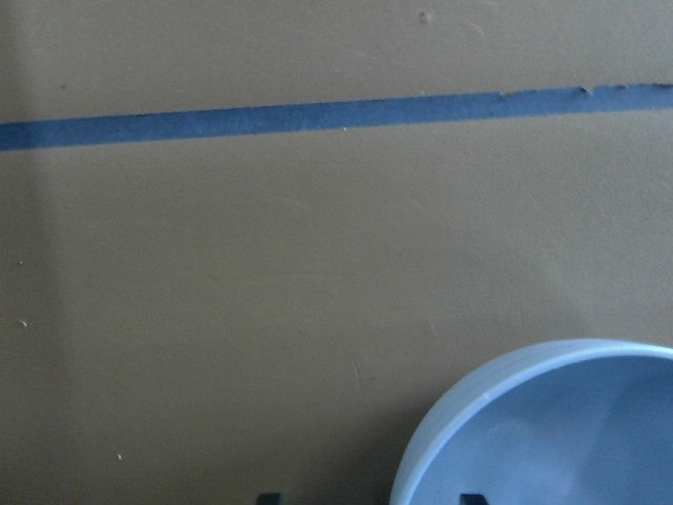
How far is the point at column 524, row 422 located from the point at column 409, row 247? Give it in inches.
About 3.2 inches
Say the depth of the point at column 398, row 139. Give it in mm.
About 184 millimetres
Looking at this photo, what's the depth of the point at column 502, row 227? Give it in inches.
About 7.5 inches
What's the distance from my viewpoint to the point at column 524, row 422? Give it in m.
About 0.188 metres
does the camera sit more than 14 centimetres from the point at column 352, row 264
Yes
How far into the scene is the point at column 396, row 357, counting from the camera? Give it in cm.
About 19.4 centimetres
